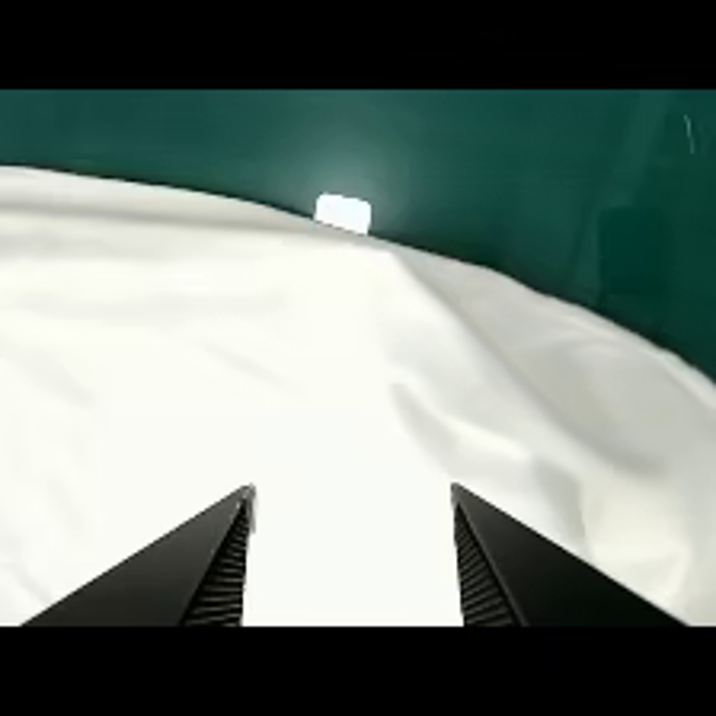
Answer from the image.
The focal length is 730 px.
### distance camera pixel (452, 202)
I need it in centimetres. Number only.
26.3

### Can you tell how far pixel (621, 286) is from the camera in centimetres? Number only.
24.9

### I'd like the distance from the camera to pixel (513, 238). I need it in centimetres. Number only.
25.8

